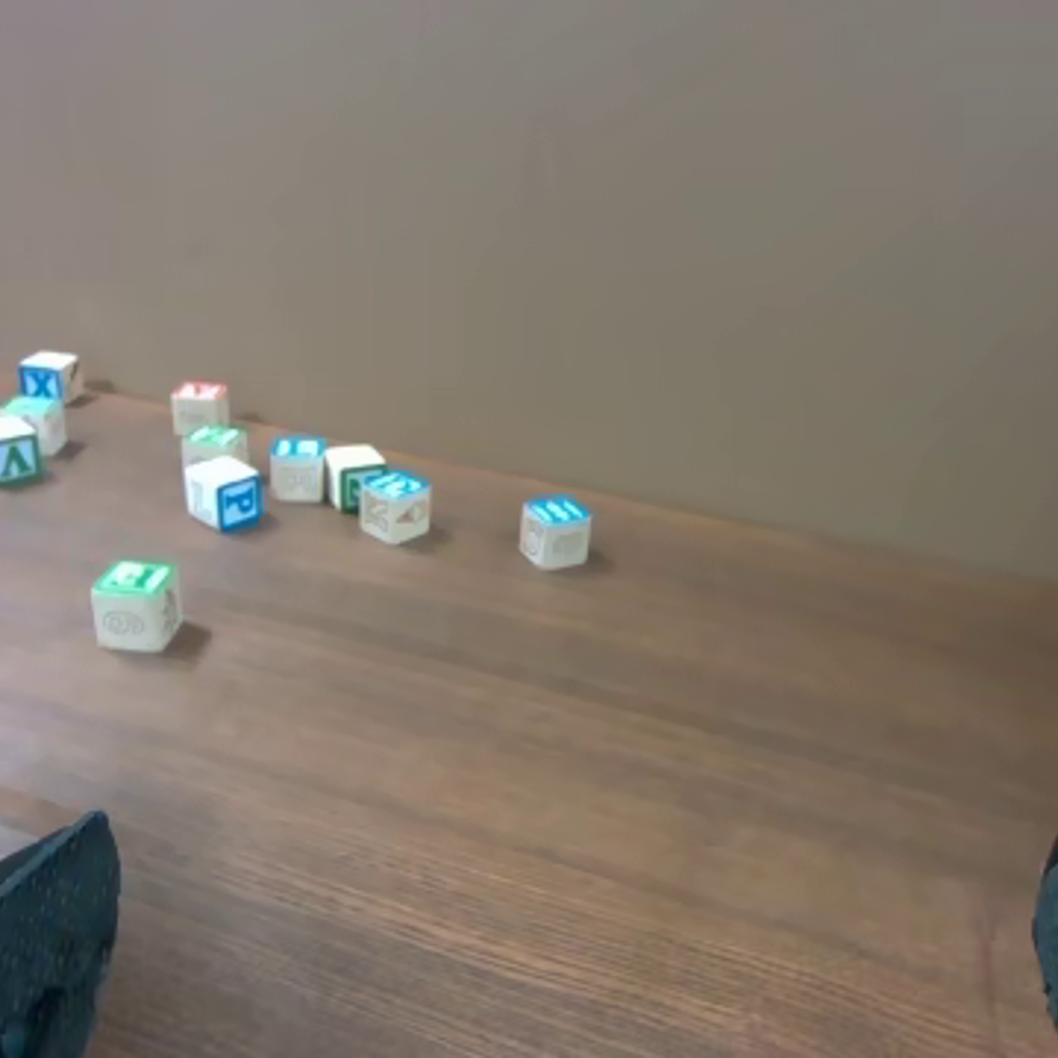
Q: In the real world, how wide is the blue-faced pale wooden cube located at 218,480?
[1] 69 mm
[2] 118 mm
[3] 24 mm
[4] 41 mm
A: [4] 41 mm
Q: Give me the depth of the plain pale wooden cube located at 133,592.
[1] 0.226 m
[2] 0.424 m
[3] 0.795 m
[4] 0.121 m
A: [2] 0.424 m
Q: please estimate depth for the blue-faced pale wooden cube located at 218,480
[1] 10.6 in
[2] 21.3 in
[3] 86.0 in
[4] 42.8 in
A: [2] 21.3 in
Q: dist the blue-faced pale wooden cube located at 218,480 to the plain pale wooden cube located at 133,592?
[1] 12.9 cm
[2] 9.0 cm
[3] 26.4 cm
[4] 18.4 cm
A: [1] 12.9 cm
